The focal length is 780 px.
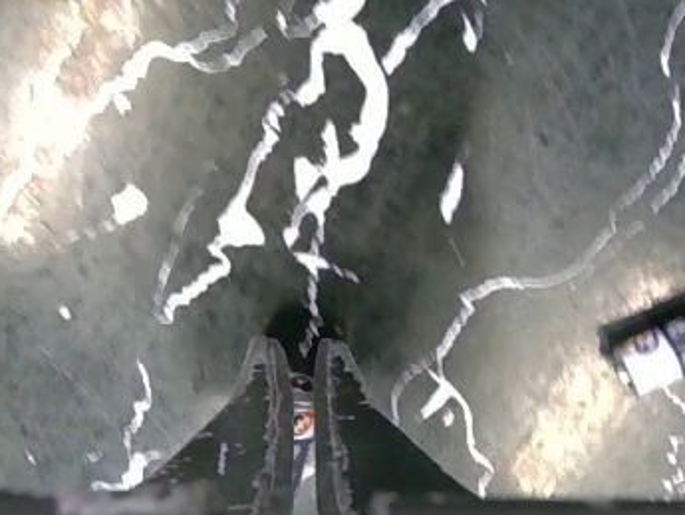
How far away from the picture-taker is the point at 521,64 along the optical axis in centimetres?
13.5

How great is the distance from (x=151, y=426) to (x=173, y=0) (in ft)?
0.272

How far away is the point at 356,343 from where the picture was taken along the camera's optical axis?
0.498 ft

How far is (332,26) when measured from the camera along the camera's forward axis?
0.437 ft

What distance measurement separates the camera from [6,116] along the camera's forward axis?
0.138 meters

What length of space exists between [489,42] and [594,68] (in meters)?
0.019

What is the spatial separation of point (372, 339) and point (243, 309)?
0.026 m

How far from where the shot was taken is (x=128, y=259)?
146mm

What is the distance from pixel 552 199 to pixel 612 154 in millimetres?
13

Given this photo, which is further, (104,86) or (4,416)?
(4,416)

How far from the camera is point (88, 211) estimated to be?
14.3cm

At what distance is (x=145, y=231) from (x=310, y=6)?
5.1 centimetres

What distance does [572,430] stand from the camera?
158mm

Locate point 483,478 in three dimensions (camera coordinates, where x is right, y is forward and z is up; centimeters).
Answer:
(2.9, 16.1, -4.6)

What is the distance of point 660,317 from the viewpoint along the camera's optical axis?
0.492 ft

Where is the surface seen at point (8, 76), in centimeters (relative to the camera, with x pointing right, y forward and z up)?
(-5.9, 13.6, 3.2)

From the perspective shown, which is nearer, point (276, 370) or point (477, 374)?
point (276, 370)

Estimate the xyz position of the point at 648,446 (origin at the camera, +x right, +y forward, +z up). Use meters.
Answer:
(0.062, 0.159, -0.038)

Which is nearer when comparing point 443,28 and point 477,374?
point 443,28

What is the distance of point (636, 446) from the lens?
0.522ft
